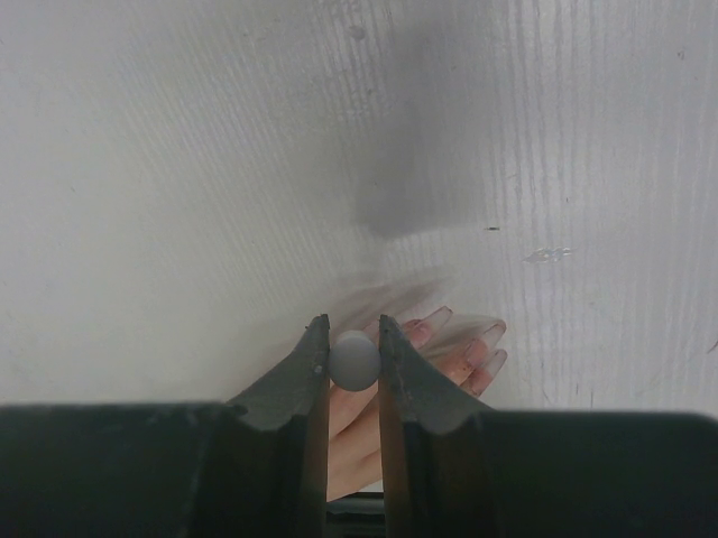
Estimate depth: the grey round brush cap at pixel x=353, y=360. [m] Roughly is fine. About 0.12 meters
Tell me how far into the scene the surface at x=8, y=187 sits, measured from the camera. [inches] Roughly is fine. About 8 inches
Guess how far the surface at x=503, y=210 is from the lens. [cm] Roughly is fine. About 16 centimeters
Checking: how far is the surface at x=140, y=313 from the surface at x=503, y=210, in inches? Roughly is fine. About 7 inches
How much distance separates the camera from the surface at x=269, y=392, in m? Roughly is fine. About 0.08 meters
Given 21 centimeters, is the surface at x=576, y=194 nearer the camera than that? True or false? True
